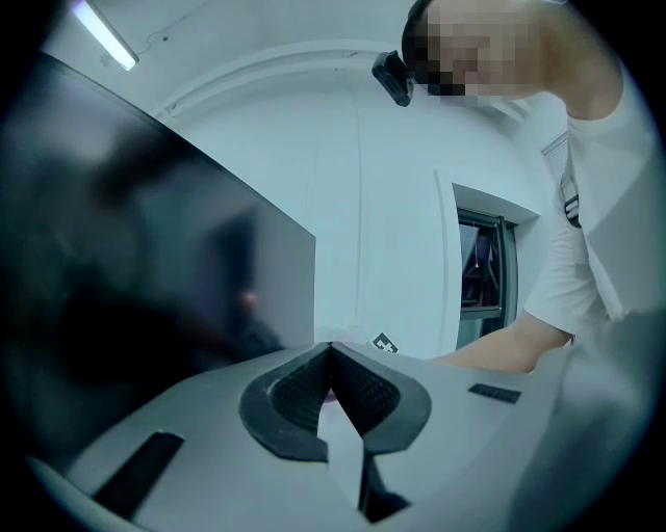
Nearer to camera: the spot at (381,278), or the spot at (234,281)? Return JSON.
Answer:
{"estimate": "spot at (234,281)"}
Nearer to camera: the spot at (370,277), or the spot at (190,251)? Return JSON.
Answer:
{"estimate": "spot at (190,251)"}
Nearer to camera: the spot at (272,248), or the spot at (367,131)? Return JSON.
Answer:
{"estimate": "spot at (272,248)"}
